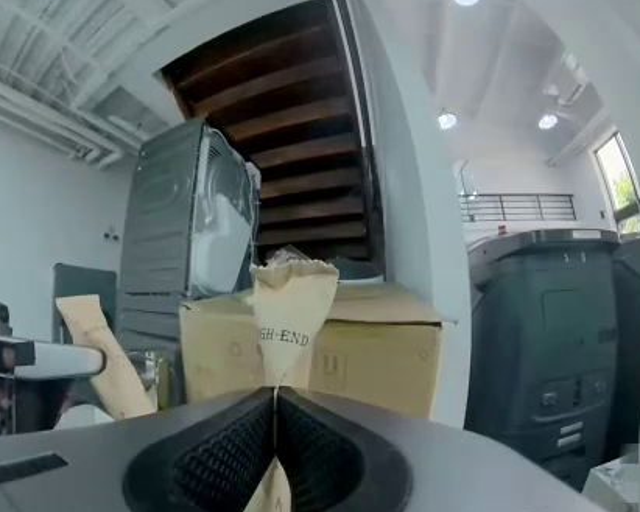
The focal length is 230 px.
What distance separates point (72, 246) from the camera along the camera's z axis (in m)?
1.492

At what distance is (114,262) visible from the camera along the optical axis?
6.318 ft

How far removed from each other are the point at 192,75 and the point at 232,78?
0.298 metres

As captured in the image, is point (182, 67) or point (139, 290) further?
point (182, 67)

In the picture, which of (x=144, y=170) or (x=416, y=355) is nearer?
(x=416, y=355)

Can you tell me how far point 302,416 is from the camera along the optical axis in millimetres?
79

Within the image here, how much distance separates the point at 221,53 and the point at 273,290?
1.914 m

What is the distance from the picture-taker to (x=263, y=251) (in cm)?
241.9

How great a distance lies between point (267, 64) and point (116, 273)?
2284mm

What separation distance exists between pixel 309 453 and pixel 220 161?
1.190 m

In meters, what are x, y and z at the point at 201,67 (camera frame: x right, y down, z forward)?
(-0.780, -1.348, 1.281)

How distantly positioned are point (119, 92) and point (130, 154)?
701 mm

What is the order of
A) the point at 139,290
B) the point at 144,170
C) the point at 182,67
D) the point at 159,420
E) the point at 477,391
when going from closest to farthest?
1. the point at 159,420
2. the point at 477,391
3. the point at 139,290
4. the point at 144,170
5. the point at 182,67

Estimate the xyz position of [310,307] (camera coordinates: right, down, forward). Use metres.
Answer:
(-0.004, 0.025, 0.112)

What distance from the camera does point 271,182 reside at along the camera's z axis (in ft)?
6.591

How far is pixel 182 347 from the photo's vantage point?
0.456 meters

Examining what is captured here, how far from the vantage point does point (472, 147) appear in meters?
3.947

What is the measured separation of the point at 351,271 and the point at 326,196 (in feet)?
3.250

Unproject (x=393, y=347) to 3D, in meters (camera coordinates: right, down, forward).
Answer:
(0.111, 0.134, 0.333)

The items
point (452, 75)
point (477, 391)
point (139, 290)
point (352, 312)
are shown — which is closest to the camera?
point (352, 312)

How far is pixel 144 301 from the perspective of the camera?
32.66 inches

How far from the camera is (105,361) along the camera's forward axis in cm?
14.5

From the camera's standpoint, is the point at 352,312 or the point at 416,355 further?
the point at 352,312
